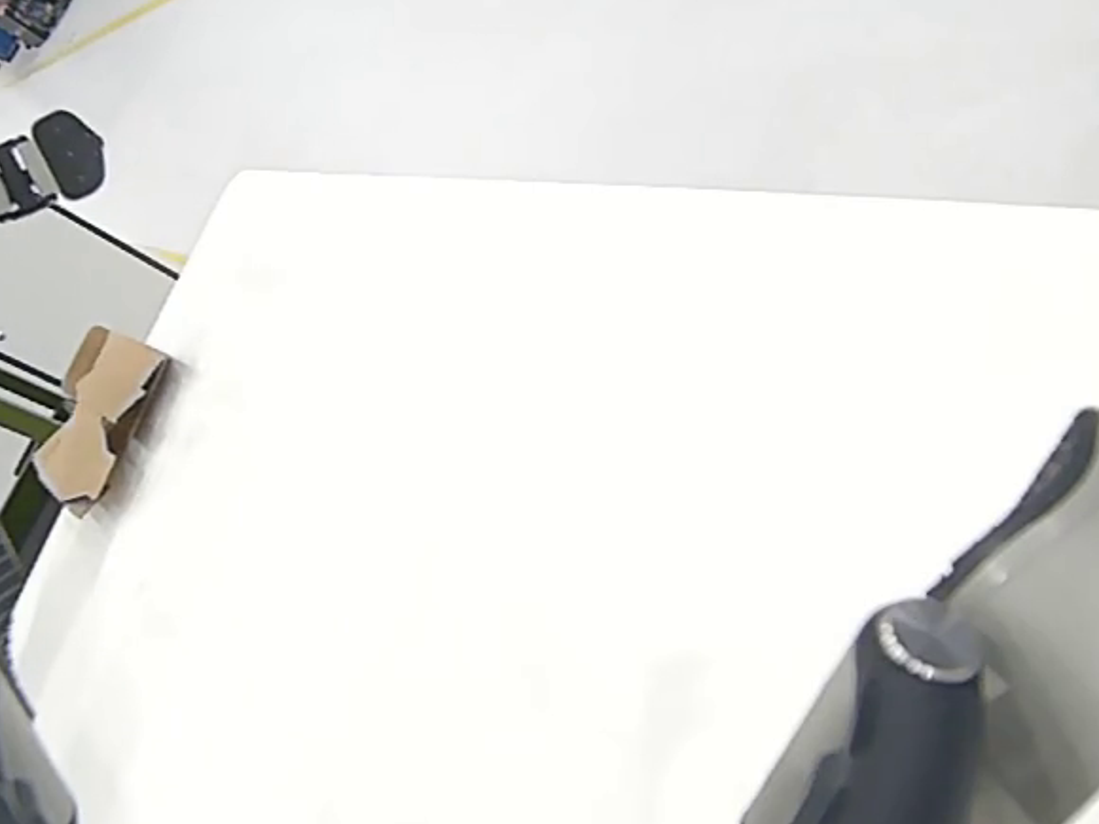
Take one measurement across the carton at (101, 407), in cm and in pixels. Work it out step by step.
Real span: about 15.5 cm
Endpoints: (57, 499), (135, 337)
Span in pixels = sqrt((135 - 57)^2 + (499 - 337)^2) = 180 px
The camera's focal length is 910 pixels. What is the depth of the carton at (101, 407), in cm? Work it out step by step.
Depth = focal length * real span / span in pixels = 910 * 15.5 / 180 = 78.4 cm
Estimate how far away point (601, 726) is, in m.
0.34
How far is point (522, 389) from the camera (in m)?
0.46
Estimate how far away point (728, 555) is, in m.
0.33
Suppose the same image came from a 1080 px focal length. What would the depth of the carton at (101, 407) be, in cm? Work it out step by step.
Depth = focal length * real span / span in pixels = 1080 * 15.5 / 180 = 93.0 cm
